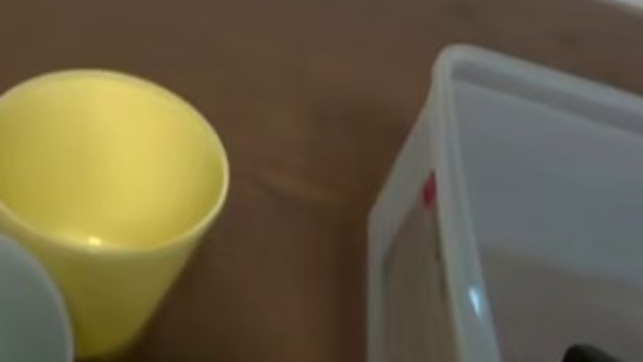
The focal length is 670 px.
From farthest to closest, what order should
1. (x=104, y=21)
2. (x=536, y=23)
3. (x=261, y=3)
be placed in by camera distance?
1. (x=536, y=23)
2. (x=261, y=3)
3. (x=104, y=21)

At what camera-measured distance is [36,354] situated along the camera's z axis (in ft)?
0.585

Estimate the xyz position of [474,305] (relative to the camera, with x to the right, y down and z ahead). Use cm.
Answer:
(4.2, 3.5, 20.1)

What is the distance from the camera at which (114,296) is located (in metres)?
0.207

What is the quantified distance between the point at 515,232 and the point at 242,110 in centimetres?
15.5

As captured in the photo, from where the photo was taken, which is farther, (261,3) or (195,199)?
(261,3)

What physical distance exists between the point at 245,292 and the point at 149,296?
0.073m

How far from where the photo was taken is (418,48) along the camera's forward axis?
479mm

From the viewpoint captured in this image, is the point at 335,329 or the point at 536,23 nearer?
the point at 335,329

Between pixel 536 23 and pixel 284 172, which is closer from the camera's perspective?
pixel 284 172

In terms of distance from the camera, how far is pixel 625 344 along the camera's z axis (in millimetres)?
355

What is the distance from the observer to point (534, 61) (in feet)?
1.716

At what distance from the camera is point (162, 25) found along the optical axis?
394mm

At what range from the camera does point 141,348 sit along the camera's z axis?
0.256 metres

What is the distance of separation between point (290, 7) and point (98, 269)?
30.6 centimetres

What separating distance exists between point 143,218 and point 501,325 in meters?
0.177

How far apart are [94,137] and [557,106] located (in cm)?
19.8

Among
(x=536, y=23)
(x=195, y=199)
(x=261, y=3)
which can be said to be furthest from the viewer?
(x=536, y=23)

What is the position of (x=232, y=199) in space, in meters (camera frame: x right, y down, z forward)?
(-0.044, 0.009, 0.323)

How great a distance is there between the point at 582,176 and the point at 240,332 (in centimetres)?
17.4

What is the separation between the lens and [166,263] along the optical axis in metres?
0.205

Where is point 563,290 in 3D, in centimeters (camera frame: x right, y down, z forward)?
(12.1, 5.5, 36.6)

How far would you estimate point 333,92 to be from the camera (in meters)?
0.411
